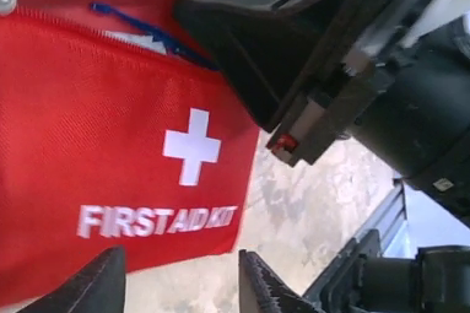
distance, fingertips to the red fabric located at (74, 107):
8.4 cm
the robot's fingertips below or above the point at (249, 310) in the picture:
above
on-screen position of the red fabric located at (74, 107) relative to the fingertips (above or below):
above
